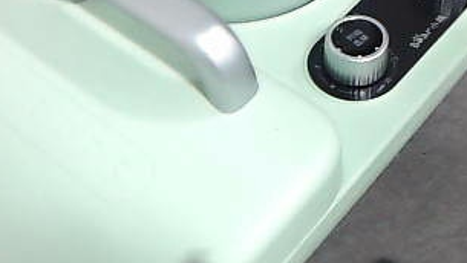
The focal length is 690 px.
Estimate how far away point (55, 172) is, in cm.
30.0
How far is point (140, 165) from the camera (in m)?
0.301
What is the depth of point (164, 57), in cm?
33.6
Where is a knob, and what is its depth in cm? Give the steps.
Location: (355, 46)
Opposite edges: (355, 16), (355, 87)
Apparent size = 87 - 16 = 71 px
Real size: about 3.8 cm
Depth = focal length * real size / apparent size = 690 * 3.8 / 71 = 36.9 cm
